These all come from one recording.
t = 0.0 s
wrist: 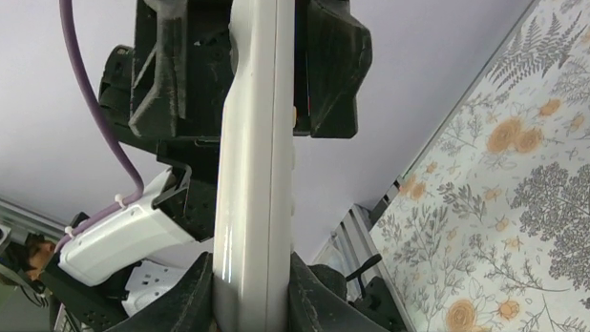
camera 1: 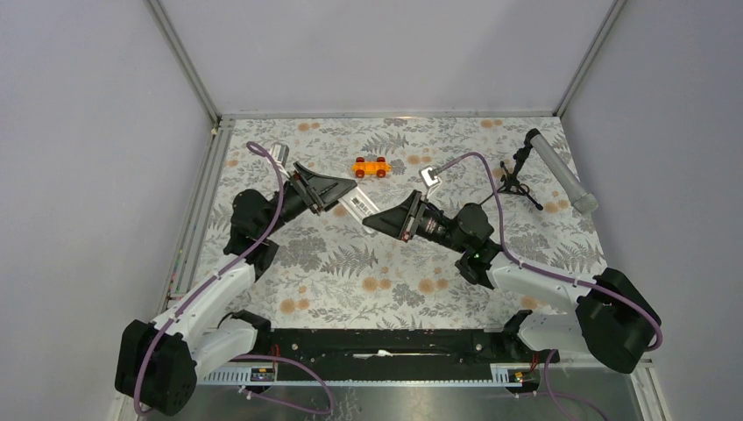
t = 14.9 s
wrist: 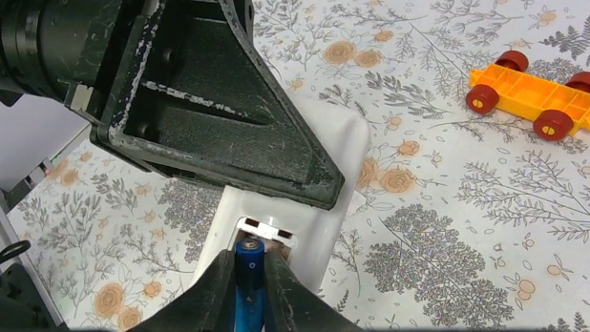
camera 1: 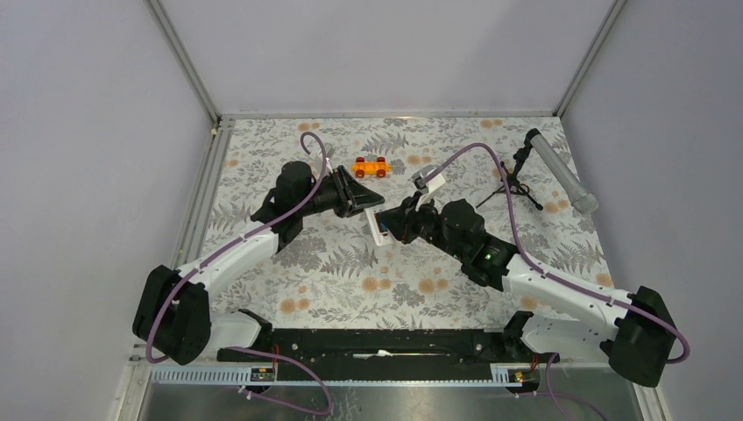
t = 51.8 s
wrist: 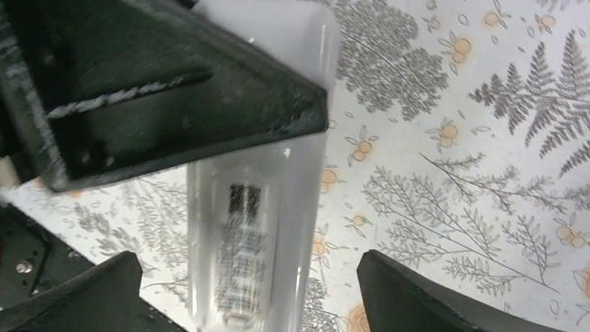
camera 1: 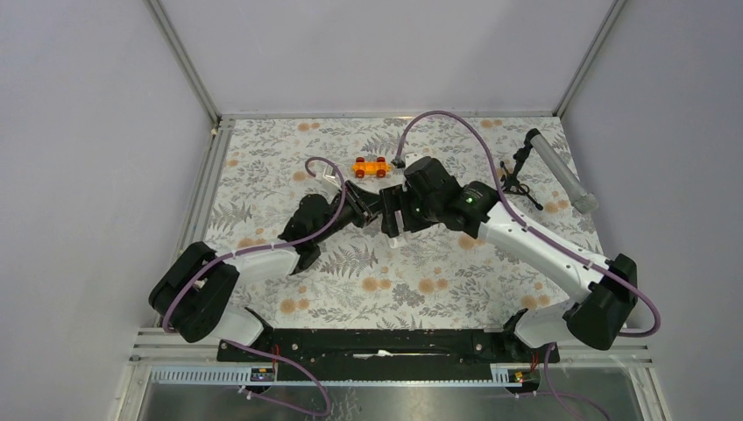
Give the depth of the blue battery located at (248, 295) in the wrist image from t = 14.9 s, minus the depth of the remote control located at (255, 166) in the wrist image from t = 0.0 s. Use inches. 1.1 in.
